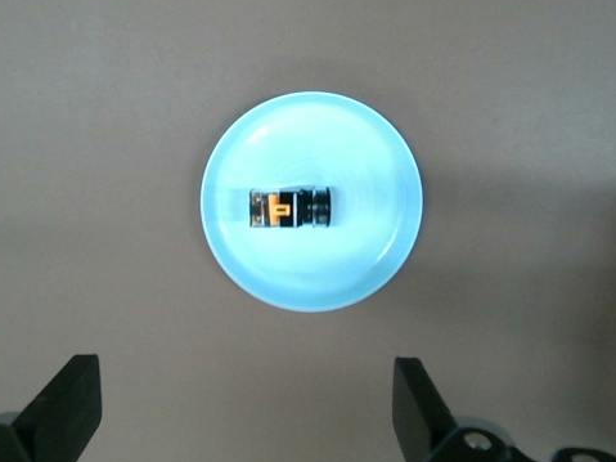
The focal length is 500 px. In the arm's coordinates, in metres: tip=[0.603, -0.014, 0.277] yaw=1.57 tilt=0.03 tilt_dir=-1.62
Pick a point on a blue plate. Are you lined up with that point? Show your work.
Blue plate: at (301, 139)
Where the gripper would land: (275, 240)
Error right in the picture ≈ 0.024 m
Error up in the picture ≈ 0.087 m
Picture right, in the arm's axes = (cos(yaw), sin(yaw)) = (cos(1.57), sin(1.57)) = (0.001, 1.000)
Picture up, in the arm's axes = (-sin(yaw), cos(yaw)) = (-1.000, 0.001)
Move = error right * picture right + error up * picture up = 0.024 * (0.001, 1.000) + 0.087 * (-1.000, 0.001) = (-0.087, 0.024) m
New position = tip + move = (0.603, -0.014) + (-0.087, 0.024) = (0.516, 0.010) m
Distance to move = sqrt((-0.087)^2 + 0.024^2) = 0.090 m
Lined up (within 0.02 m)? 0.090 >= 0.02, so no
